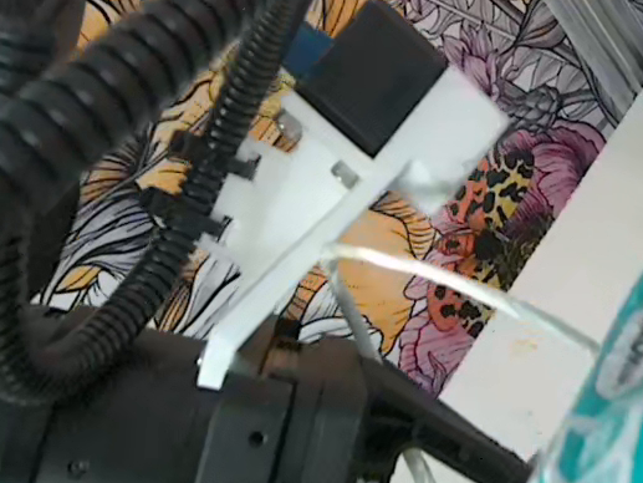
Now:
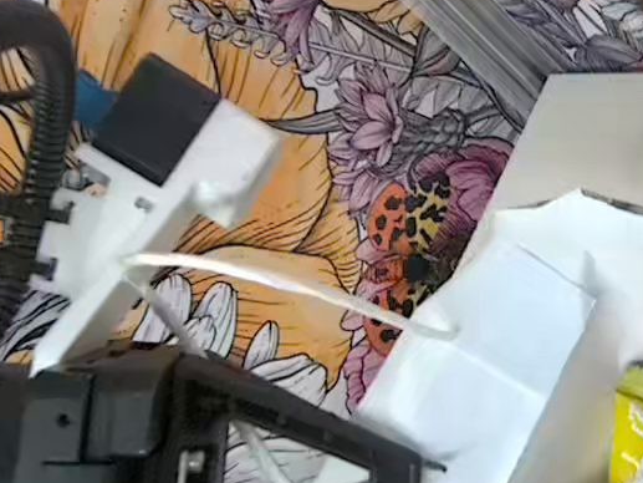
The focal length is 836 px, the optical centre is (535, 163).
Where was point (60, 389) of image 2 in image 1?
[255, 400]
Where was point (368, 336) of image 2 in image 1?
[428, 308]
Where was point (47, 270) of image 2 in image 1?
[218, 230]
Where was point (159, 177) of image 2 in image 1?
[372, 147]
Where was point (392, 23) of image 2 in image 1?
out of view
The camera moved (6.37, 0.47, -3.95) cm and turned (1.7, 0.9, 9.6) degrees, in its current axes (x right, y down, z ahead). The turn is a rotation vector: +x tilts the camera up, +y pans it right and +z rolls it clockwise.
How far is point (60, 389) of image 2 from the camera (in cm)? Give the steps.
Same point in image 1: (255, 400)
Lens distortion: small, but non-square pixels can throw off triangulation
Depth ≈ 20.1 cm
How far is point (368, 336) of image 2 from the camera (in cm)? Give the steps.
Same point in image 1: (428, 308)
Lens distortion: small, but non-square pixels can throw off triangulation
Depth ≈ 67.8 cm
